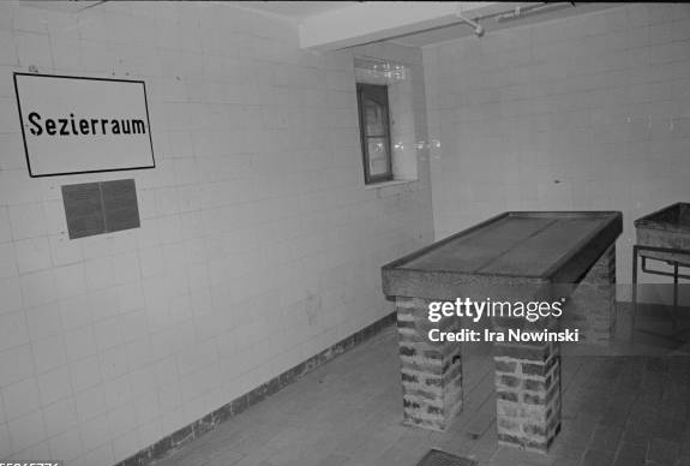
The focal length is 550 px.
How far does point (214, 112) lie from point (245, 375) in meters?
1.99

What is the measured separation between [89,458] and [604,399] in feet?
11.2

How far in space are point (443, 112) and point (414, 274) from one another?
3.52 meters

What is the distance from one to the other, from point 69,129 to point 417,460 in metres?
2.81

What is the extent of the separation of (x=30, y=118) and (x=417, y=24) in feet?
8.65

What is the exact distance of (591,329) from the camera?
193 inches

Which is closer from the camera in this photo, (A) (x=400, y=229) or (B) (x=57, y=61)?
(B) (x=57, y=61)

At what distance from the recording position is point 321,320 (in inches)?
197

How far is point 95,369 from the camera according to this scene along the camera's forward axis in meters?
3.29

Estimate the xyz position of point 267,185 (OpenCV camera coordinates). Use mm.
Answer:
(-618, -376, 4389)

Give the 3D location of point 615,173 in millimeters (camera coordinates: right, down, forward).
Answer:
(2744, -603, 5607)

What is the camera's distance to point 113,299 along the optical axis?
11.1 feet

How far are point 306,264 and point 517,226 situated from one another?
188cm

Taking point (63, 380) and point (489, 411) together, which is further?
point (489, 411)

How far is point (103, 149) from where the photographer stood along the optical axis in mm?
3289

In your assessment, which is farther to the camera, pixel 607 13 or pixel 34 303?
pixel 607 13

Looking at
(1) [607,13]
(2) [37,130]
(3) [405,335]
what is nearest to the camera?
(2) [37,130]

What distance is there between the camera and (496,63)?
6.00m

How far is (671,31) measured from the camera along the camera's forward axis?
513 centimetres

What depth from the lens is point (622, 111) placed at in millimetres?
5475

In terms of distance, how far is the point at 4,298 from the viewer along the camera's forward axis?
287cm

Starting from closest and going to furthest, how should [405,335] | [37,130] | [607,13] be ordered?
[37,130] < [405,335] < [607,13]

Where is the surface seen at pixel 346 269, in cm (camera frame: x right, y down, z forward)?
(1, 35, 528)
